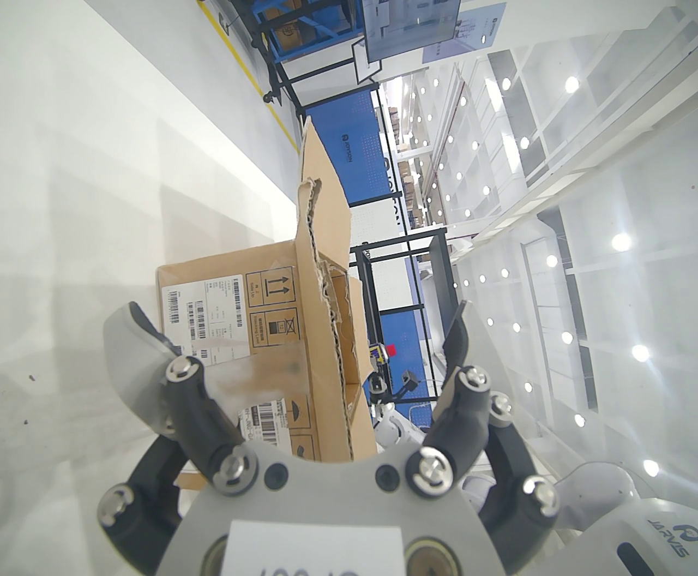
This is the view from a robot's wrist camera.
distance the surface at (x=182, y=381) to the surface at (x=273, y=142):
2.91 meters
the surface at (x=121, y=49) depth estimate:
0.25 meters
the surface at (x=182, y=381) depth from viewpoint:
0.08 meters
